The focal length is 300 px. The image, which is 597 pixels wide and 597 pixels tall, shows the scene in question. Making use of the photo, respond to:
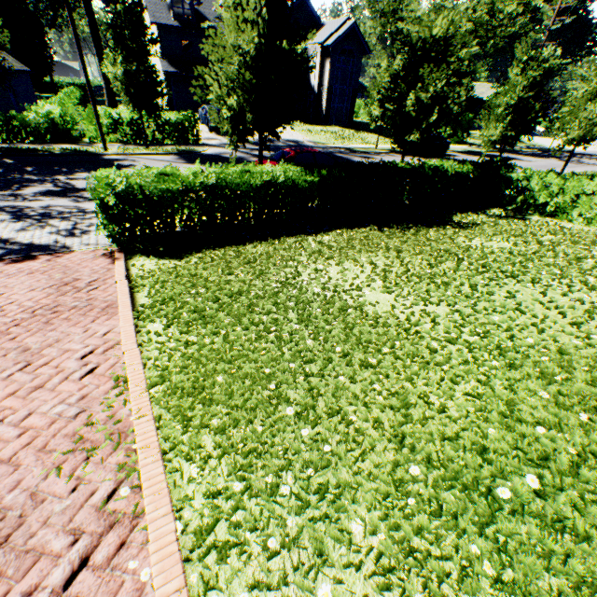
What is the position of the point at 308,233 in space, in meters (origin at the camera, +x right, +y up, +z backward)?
(0.30, 1.95, -8.99)

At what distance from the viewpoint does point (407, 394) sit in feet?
11.3

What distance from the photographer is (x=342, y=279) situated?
6.19 meters

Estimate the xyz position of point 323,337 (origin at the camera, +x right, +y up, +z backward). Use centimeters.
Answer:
(36, -57, -438)

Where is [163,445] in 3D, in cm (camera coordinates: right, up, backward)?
(-131, -143, -290)

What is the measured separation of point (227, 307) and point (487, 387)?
3.87 m

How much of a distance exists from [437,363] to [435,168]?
1001 centimetres

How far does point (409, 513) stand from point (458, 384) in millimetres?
1694

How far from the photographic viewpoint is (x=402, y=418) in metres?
3.16

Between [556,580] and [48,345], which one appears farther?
[48,345]

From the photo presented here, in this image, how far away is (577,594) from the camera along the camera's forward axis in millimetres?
1648

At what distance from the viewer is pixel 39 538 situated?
2.21 metres

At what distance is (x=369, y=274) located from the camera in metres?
6.27

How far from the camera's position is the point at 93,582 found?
201cm

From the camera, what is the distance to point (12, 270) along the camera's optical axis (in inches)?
252

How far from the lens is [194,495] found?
2500 millimetres

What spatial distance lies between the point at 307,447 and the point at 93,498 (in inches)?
71.3

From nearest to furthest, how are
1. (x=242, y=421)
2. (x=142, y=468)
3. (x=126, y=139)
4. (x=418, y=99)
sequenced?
(x=142, y=468) < (x=242, y=421) < (x=418, y=99) < (x=126, y=139)

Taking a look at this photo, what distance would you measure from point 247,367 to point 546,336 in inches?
167

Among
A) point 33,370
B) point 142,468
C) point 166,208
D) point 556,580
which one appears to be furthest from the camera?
point 166,208

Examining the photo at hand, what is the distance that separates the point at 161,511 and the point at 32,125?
23721 mm

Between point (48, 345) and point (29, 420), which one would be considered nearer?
point (29, 420)

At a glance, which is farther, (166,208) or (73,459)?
(166,208)
